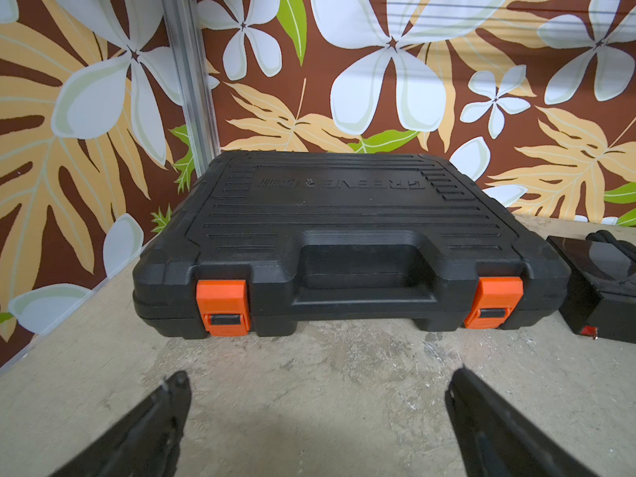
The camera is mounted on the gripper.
Seen from the camera, the ribbed black plastic case seen at (x=343, y=231) lies at a depth of 24.4 centimetres.
The spot at pixel (x=372, y=280) lies at roughly 24.7 centimetres from the camera.
The z-distance from the camera to the spot at pixel (x=254, y=241) is 22.6 centimetres.
The ribbed black plastic case seen at (x=343, y=231) lies at a distance from the spot at pixel (x=254, y=241) of about 7.9 centimetres.
The spot at pixel (x=394, y=176) is at a depth of 35.0 centimetres.
The real-world distance between the spot at pixel (x=372, y=280) and the spot at pixel (x=242, y=306) is approximately 11.5 centimetres.
When the spot at pixel (x=165, y=278) and the spot at pixel (x=632, y=132) are compared by distance to the camera, the closer is the spot at pixel (x=165, y=278).
The estimated depth of the spot at pixel (x=242, y=306) from the camera is 20.8 centimetres.
